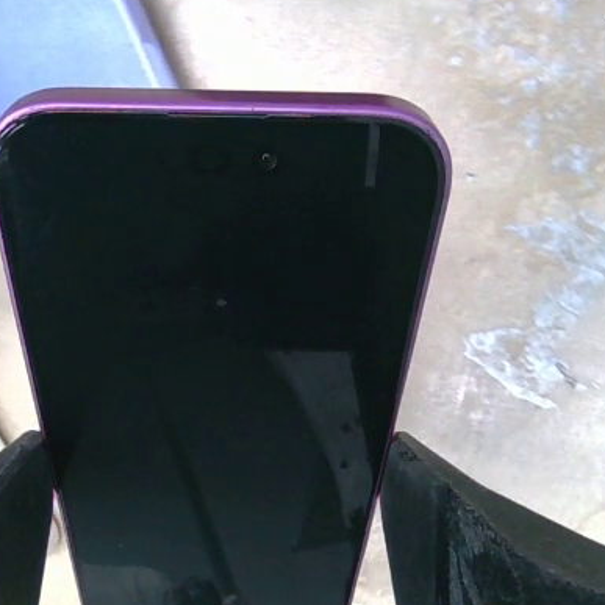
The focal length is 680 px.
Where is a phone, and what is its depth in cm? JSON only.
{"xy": [216, 219], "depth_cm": 10.6}
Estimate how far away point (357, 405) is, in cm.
12.9
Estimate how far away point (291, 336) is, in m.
0.12
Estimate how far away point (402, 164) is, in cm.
10.0
